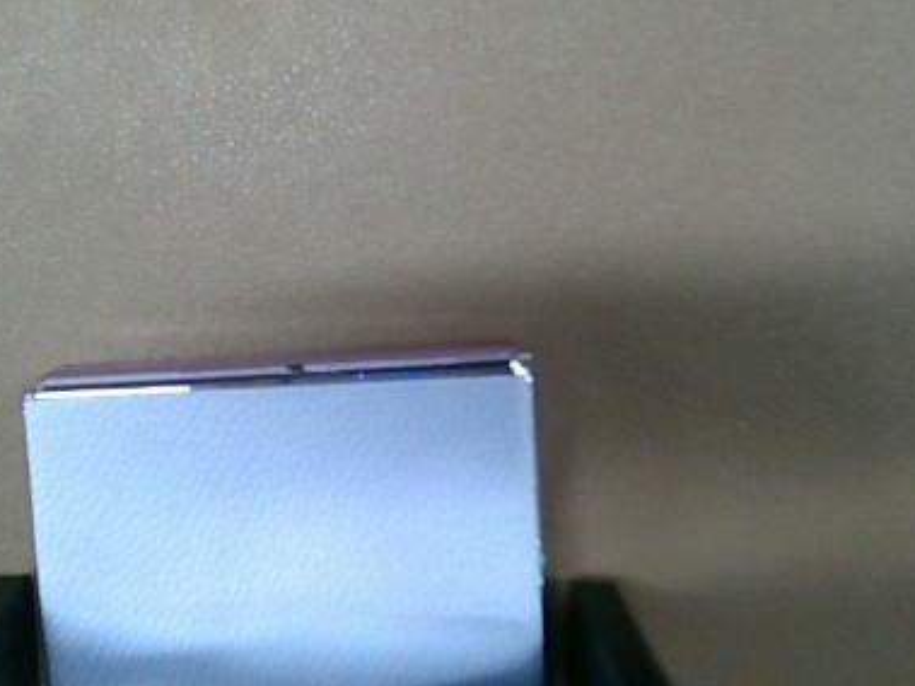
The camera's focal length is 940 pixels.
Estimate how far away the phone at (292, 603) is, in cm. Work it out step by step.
Actual size ≈ 7.5 cm
Edge pixels: (41, 615), (542, 593)
Size in the image = √((542 − 41)² + (615 − 593)²) = 501 px
Distance = focal length × actual size ÷ size in the image = 940 × 7.5 ÷ 501 = 14.1 cm
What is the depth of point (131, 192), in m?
0.150
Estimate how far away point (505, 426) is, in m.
0.134
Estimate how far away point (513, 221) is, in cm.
14.4
